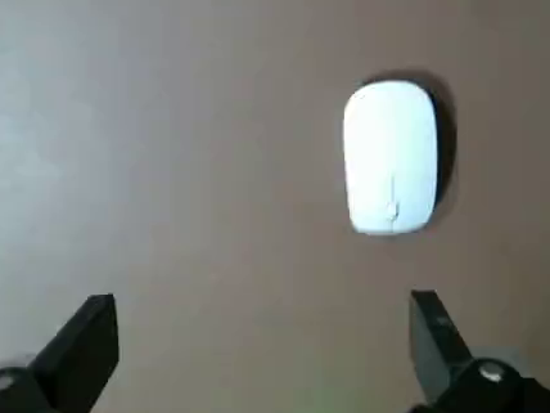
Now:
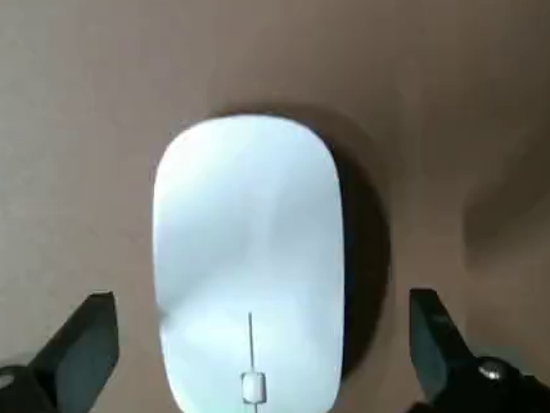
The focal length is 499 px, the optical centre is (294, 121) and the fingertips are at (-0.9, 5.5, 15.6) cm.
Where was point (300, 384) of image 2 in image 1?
[414, 207]
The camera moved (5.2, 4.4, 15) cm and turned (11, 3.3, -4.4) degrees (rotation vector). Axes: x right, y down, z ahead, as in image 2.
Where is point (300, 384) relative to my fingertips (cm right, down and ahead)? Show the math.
Same point in image 1: (414, 207)
Lens distortion: small
With the camera's turn undone = (414, 207) rotated by (-11, -3.3, 4.4) degrees = (379, 317)
Disparity in x = 379 - 300 = 79 px
Pixels from centre = 379 - 294 = 85 px
Depth = (focal length × move right - pixels from centre × move ahead) / disparity = (499 × 5.2 - 85 × 15) / 79 = (2594.8 - 1275) / 79 = 1319.8 / 79 = 16.7 cm
Right of the camera = (x - centre x) × depth / focal length = (300 - 294) × 16.7 / 499 = 0.2 cm
Down from the camera = (y - centre y) × depth / focal length = (384 - 121) × 16.7 / 499 = 8.8 cm
From the fingertips = (right, down, depth) - fingertips = (0.2, 8.8, 16.7) - (-0.9, 5.5, 15.6) = (1.1, 3.3, 1.1) cm
Would closing now pinch that exact spot? no
